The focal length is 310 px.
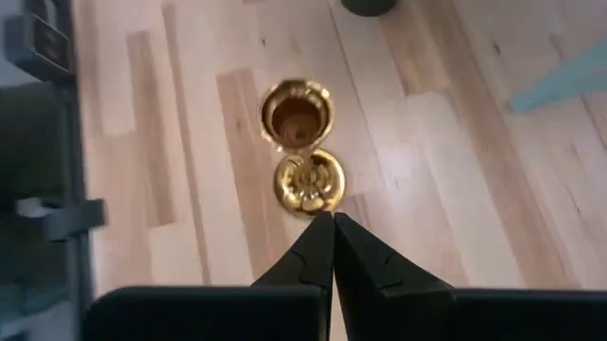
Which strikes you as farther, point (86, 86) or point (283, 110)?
point (86, 86)

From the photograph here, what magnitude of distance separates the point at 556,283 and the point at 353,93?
241 millimetres

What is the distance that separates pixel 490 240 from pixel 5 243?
444 mm

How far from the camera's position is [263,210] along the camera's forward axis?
0.281 metres

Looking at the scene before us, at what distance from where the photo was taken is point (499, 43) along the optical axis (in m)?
0.305

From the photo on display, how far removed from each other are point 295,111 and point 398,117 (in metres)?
0.183

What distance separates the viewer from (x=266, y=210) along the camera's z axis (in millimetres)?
281

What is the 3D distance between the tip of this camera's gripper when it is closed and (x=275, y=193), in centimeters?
17.9

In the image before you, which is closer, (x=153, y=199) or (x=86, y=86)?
(x=153, y=199)

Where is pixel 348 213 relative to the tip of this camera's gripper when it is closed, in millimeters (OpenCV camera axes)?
(29, 19, 168)

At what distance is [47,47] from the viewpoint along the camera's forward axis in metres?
0.287

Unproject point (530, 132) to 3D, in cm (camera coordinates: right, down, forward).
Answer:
(21.0, -3.7, 28.4)

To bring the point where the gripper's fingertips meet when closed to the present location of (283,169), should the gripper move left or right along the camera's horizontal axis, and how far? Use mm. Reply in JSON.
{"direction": "left", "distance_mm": 30}

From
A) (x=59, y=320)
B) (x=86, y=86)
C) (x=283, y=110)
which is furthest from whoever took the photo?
(x=86, y=86)

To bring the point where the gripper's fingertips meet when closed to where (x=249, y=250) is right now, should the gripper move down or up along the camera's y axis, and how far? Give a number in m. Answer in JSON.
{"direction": "down", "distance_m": 0.052}

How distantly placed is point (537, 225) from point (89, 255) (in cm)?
40.4

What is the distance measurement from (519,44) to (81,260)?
47.0cm

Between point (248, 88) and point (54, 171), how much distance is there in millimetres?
209

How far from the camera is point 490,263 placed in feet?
0.853

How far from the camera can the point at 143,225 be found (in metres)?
0.285

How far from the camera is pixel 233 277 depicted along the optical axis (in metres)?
0.271

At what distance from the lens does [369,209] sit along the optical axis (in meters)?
0.277

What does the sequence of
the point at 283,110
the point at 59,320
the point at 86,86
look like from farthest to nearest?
1. the point at 86,86
2. the point at 59,320
3. the point at 283,110

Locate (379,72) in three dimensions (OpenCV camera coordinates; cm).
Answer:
(7.5, -9.9, 30.5)

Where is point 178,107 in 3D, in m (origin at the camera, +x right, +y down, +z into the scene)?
(-0.126, -0.065, 0.308)

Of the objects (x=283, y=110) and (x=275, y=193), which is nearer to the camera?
(x=283, y=110)

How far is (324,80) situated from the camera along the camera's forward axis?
1.004 ft
